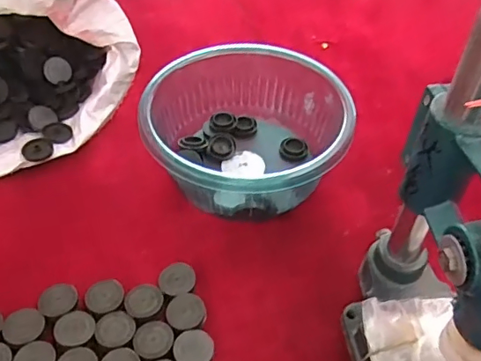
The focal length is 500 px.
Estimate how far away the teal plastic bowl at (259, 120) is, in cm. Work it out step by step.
Edges: (138, 127), (355, 127)
Actual size ~ 23.3 cm
Size in pixels = 355 - 138 = 217 px
Distance = focal length * actual size / size in pixels = 500 * 23.3 / 217 = 53.7 cm
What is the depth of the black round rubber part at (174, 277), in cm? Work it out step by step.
Edges: (157, 279), (196, 279)
Actual size ~ 3.5 cm
Size in pixels = 196 - 157 = 39 px
Distance = focal length * actual size / size in pixels = 500 * 3.5 / 39 = 44.9 cm
